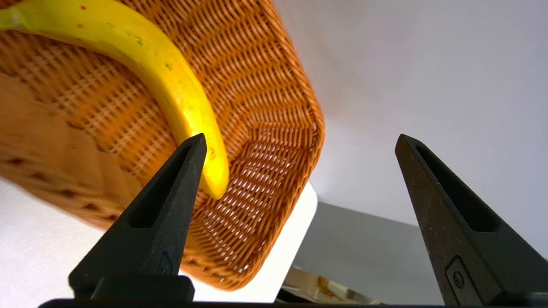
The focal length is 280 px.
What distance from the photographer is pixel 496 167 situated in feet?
0.893

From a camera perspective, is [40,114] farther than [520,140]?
No

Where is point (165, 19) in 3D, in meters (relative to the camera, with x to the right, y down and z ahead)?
(-0.093, -0.115, 0.232)

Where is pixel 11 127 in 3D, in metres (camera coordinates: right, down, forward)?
(-0.126, -0.013, 0.131)

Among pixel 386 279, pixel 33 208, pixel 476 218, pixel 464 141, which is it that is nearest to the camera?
pixel 476 218

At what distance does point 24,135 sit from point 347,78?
24.6cm

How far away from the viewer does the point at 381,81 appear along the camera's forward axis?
0.261 meters

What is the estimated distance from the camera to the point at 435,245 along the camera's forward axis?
88mm

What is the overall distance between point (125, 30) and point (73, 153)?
0.082 m

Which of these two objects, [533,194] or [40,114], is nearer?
[40,114]

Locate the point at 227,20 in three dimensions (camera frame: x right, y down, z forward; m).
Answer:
(-0.041, -0.115, 0.234)

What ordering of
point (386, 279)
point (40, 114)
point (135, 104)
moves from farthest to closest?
point (386, 279), point (135, 104), point (40, 114)

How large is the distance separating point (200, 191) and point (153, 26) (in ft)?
0.502

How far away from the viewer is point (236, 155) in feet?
1.027

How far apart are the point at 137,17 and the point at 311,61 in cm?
15.8

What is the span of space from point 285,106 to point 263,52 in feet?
0.207

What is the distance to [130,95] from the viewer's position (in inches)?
8.68

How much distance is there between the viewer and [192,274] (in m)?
0.192

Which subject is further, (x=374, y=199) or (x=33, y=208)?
(x=374, y=199)

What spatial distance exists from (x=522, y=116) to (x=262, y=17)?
227 millimetres

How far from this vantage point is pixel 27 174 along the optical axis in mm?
117

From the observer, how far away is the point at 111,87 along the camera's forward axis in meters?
0.209

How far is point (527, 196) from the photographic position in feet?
0.917
